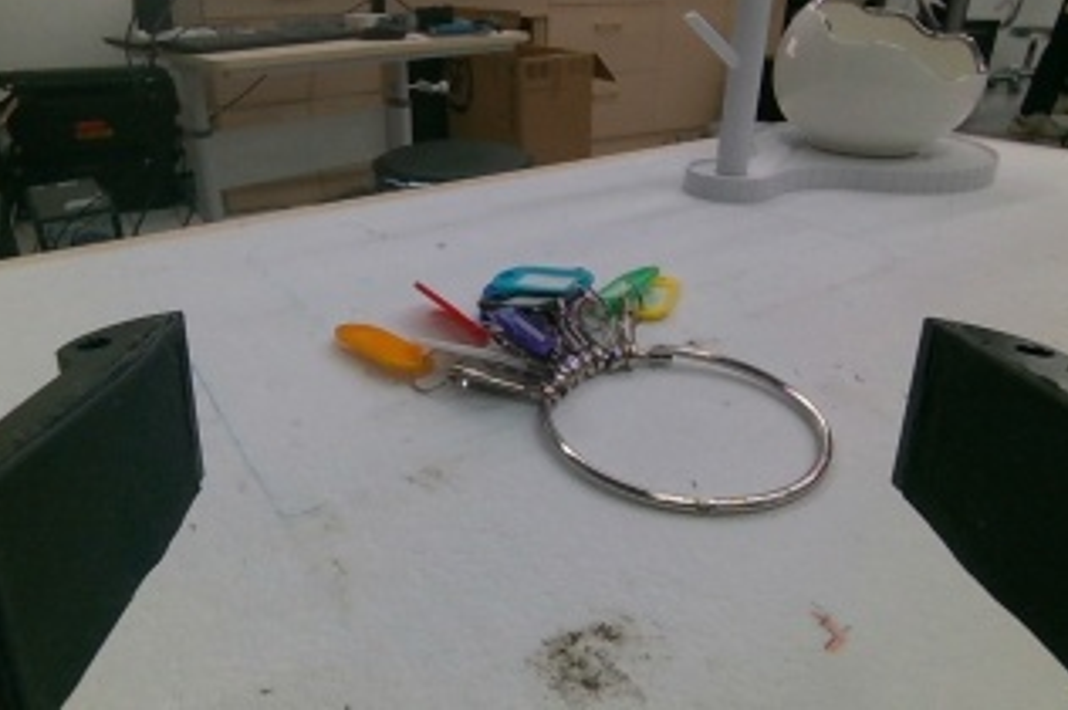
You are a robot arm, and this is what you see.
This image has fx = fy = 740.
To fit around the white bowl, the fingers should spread 128 mm.
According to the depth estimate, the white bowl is 470 mm from the camera.
